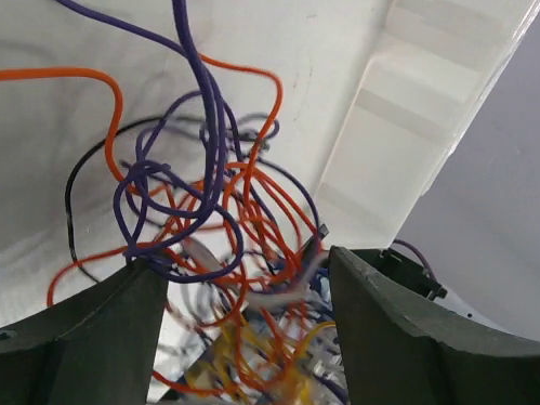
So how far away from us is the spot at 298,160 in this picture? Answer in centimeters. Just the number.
29.4
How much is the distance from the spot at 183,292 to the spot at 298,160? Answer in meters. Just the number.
0.119
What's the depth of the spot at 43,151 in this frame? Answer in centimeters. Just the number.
10.6
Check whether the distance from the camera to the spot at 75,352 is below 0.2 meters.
Yes.
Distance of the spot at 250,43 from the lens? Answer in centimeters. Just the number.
16.4
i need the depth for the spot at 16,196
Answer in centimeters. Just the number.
10.6
